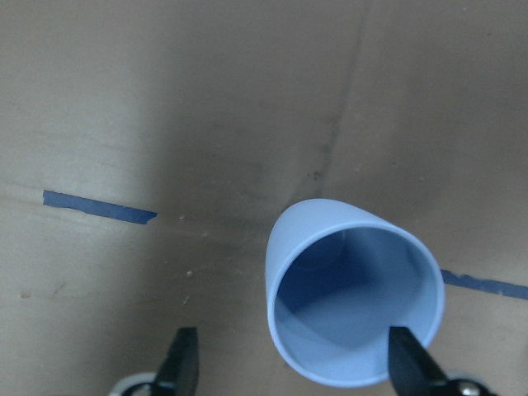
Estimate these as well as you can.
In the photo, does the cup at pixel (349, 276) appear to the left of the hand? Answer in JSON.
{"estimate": false}

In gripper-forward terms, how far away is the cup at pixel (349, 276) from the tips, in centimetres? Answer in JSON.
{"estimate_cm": 8.9}

